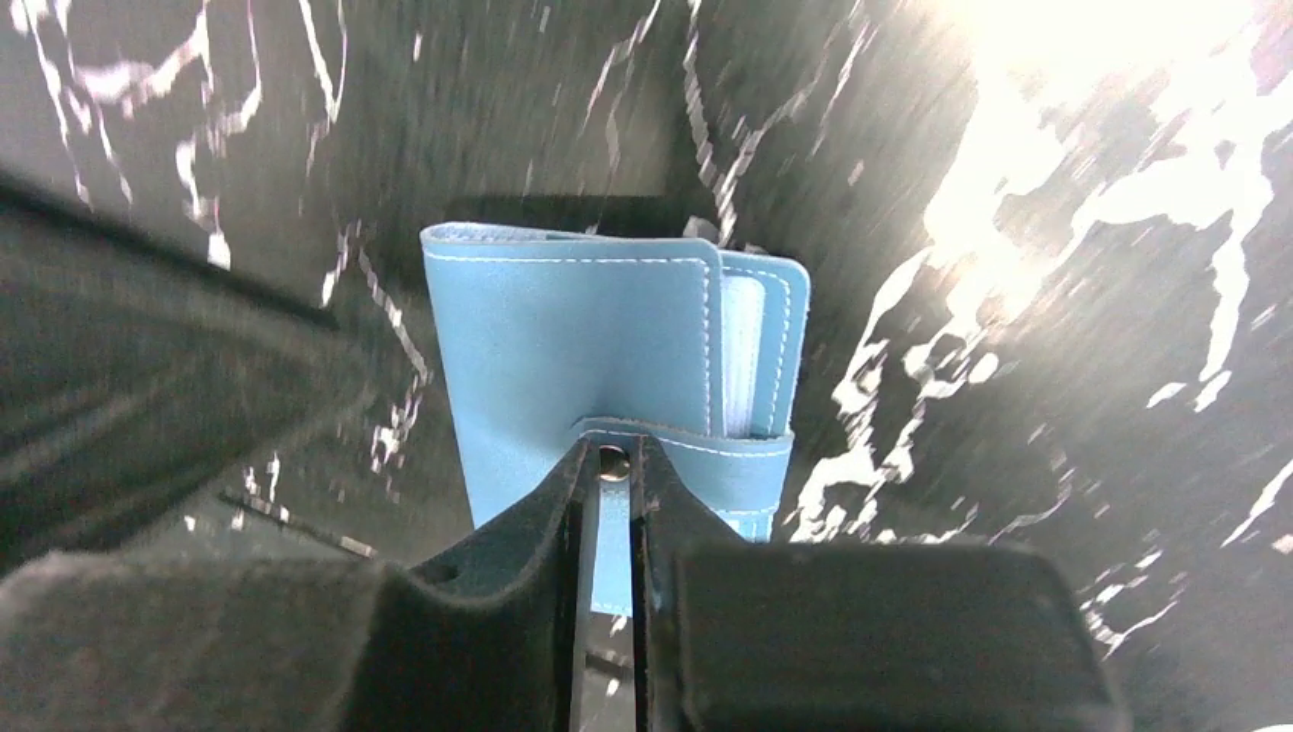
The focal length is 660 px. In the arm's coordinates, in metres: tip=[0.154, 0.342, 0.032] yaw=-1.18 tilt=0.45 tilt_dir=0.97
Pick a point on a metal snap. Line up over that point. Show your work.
Metal snap: at (612, 456)
Where the gripper would land: (635, 404)
Error right in the picture ~ -0.002 m
Error up in the picture ~ -0.005 m
Picture right, in the arm's axes = (cos(yaw), sin(yaw)) = (cos(-1.18), sin(-1.18)) = (0.381, -0.925)
Picture up, in the arm's axes = (-sin(yaw), cos(yaw)) = (0.925, 0.381)
Move = error right * picture right + error up * picture up = -0.002 * (0.381, -0.925) + (-0.005) * (0.925, 0.381) = (-0.005, 0.000) m
New position = tip + move = (0.154, 0.342) + (-0.005, 0.000) = (0.149, 0.342) m
Length of the move = sqrt((-0.005)**2 + 0.000**2) = 0.005 m
Lined up before moving (within 0.02 m)? 0.005 < 0.02, so yes
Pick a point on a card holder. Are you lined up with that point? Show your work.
Card holder: at (616, 339)
Where the gripper would land: (635, 404)
Error right in the picture ~ 0.000 m
Error up in the picture ~ 0.026 m
Picture right, in the arm's axes = (cos(yaw), sin(yaw)) = (cos(-1.18), sin(-1.18)) = (0.381, -0.925)
Picture up, in the arm's axes = (-sin(yaw), cos(yaw)) = (0.925, 0.381)
Move = error right * picture right + error up * picture up = 0.000 * (0.381, -0.925) + 0.026 * (0.925, 0.381) = (0.024, 0.010) m
New position = tip + move = (0.154, 0.342) + (0.024, 0.010) = (0.178, 0.352) m
Length of the move = sqrt(0.024**2 + 0.010**2) = 0.026 m
Lined up (within 0.02 m)? 0.026 >= 0.02, so no
